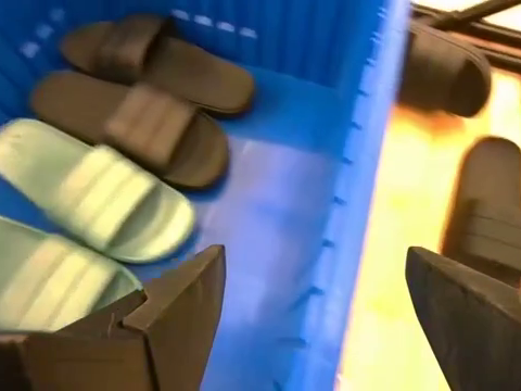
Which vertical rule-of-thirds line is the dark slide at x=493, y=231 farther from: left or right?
left

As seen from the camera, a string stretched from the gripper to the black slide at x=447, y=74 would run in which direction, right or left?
right

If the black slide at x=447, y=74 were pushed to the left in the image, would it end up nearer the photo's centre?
yes

